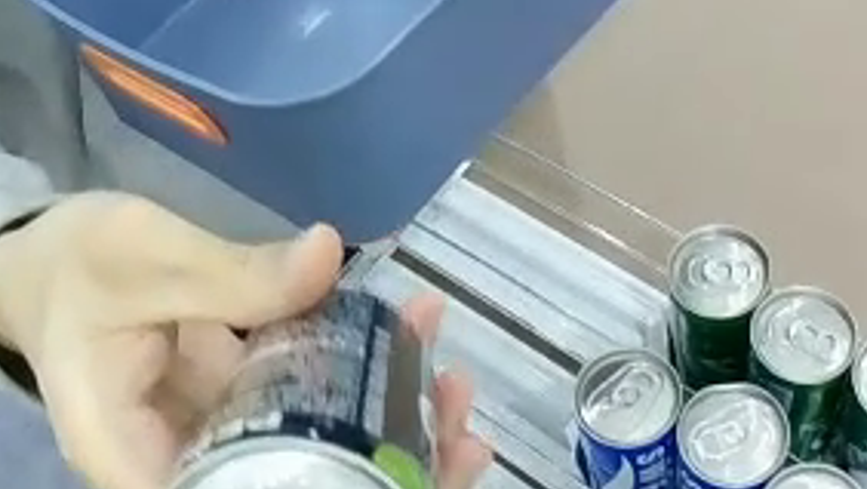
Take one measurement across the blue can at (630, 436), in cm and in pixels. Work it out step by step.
True span ≈ 4.4 cm
Endpoints: (579, 436), (674, 436)
Span in pixels = 674 − 579 = 95 px
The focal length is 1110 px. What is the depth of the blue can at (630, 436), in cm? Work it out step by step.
Depth = focal length × true span ÷ span in pixels = 1110 × 4.4 ÷ 95 = 51.4 cm
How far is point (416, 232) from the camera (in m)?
0.731
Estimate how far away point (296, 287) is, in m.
0.301
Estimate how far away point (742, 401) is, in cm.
49.5
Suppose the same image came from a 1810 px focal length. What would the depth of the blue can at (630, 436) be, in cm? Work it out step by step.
Depth = focal length × true span ÷ span in pixels = 1810 × 4.4 ÷ 95 = 83.8 cm
